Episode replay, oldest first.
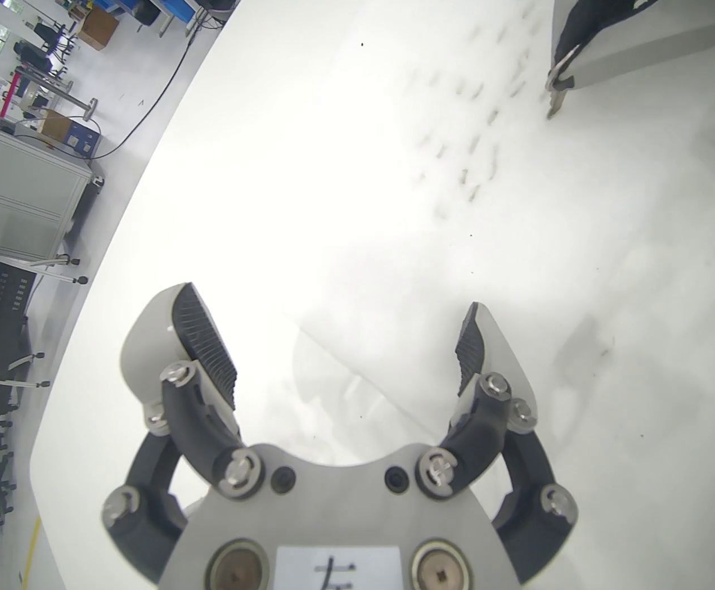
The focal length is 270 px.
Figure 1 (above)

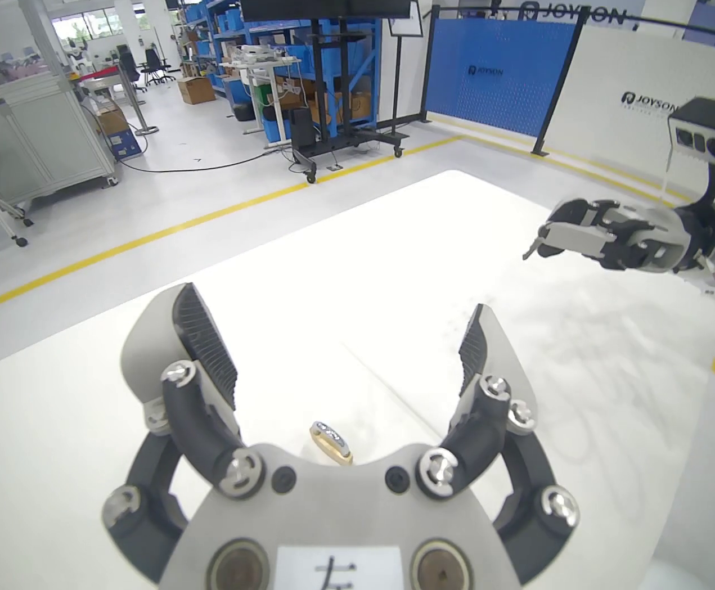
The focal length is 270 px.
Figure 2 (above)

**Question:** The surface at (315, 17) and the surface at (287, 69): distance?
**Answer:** 123.4 cm

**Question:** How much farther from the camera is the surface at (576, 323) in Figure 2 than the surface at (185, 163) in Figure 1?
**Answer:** 11.1 cm

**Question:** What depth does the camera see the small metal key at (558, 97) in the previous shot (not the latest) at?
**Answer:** 12.2 cm

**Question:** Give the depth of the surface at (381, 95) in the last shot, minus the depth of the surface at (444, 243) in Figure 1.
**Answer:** 283.2 cm

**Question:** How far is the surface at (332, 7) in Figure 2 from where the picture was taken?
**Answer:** 170.9 cm

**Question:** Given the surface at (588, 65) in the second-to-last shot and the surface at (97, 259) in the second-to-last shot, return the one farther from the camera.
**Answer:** The surface at (97, 259) in the second-to-last shot

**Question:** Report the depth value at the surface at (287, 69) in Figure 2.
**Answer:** 271.0 cm

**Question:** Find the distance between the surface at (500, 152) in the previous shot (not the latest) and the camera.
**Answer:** 13.6 cm

